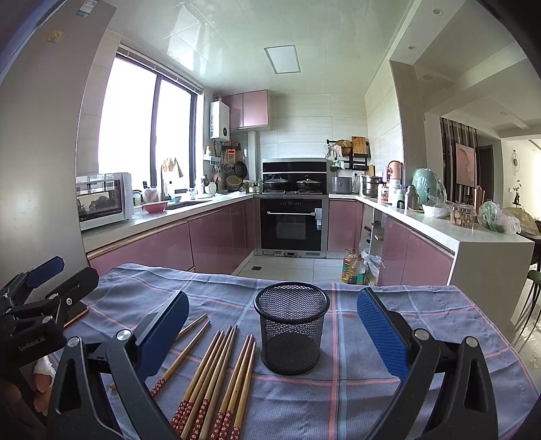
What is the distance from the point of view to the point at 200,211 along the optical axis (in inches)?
52.80

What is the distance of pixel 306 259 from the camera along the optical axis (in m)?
2.494

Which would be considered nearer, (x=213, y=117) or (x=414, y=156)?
(x=414, y=156)

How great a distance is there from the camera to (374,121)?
211.7 centimetres

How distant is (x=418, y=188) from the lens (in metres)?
1.288

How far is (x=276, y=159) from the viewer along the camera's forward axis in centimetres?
275.6

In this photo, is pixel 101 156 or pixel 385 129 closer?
pixel 101 156

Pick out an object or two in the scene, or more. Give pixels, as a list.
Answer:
- black mesh holder (291, 333)

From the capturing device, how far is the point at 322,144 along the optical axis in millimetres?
2656

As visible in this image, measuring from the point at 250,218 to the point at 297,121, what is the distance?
1.567 meters

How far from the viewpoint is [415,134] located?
1.341 meters

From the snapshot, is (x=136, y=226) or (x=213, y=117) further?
(x=213, y=117)

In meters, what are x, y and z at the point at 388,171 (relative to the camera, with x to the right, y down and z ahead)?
(1.080, -0.576, 1.638)

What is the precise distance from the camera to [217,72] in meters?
1.780

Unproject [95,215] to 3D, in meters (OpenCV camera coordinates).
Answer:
(-0.806, -0.086, 0.694)

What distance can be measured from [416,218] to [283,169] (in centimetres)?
215.9

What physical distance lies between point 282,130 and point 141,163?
1981 mm

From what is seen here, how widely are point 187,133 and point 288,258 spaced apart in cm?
198.8
